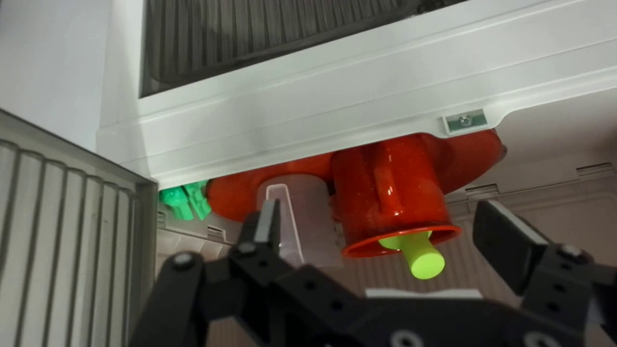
- direct distance the surface at column 167, row 285–the surface at column 28, row 155 (cm): 10.0
- foreground pick, the surface at column 70, row 218 vs the handle at pixel column 386, row 187: surface at column 70, row 218
